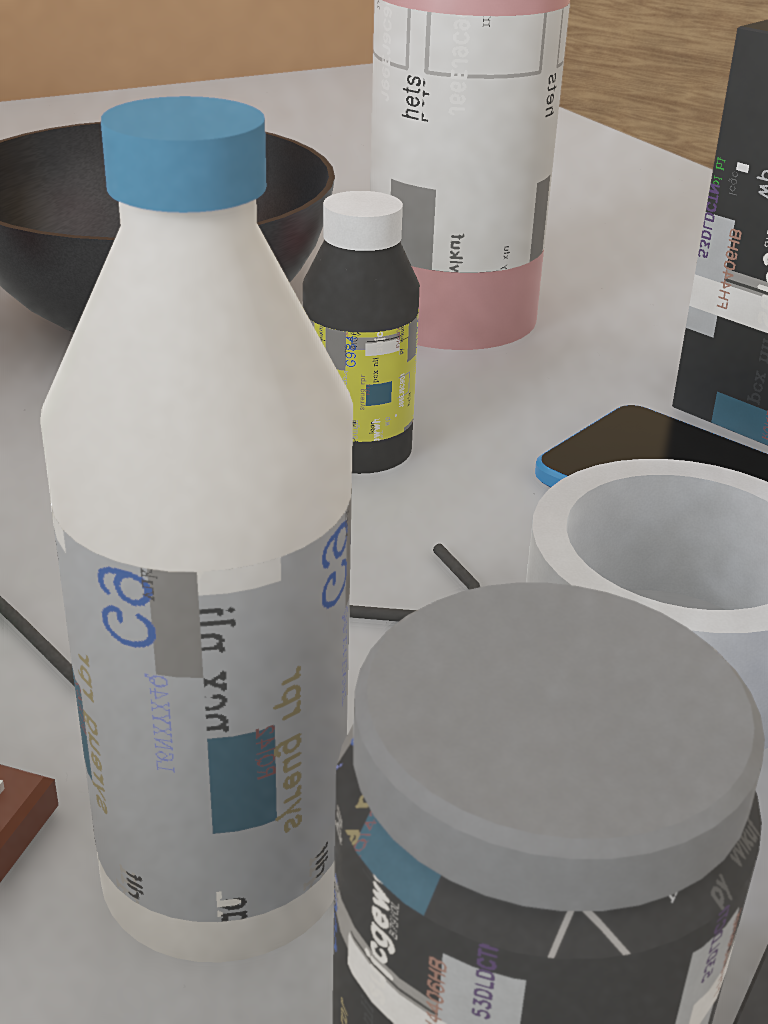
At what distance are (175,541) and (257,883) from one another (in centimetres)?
10.0

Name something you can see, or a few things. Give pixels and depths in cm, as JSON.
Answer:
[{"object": "jar", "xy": [542, 815], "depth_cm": 18.3}]

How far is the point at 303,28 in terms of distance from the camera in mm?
1064

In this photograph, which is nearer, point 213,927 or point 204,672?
point 204,672

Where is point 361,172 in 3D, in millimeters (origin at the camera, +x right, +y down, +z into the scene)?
(-15, -229, 849)

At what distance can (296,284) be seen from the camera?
68.0 centimetres

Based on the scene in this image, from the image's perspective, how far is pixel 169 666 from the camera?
0.261 meters

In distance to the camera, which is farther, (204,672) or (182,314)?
(204,672)

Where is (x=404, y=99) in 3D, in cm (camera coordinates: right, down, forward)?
(0.9, -18.4, 56.3)

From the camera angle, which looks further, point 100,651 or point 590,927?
point 100,651

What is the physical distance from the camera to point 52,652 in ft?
1.327

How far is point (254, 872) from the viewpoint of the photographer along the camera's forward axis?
0.297 metres

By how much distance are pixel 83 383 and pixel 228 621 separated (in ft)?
0.182

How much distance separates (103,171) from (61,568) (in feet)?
1.515

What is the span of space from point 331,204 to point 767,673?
0.236m

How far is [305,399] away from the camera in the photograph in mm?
247

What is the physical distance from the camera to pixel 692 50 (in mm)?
2533

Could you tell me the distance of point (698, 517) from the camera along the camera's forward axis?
431 millimetres
